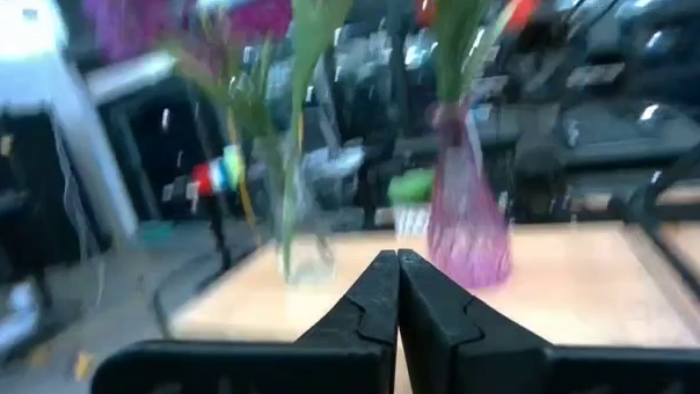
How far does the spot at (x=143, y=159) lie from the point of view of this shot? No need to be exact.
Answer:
14 ft.
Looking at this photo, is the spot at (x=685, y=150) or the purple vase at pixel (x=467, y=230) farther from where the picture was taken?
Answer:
The spot at (x=685, y=150).
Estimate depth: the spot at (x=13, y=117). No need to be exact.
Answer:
11 ft.
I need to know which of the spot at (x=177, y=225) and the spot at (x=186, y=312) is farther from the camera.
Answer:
The spot at (x=177, y=225).
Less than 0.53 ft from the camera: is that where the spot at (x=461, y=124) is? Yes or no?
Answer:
No.
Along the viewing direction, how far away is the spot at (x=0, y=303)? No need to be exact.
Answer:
9 ft.
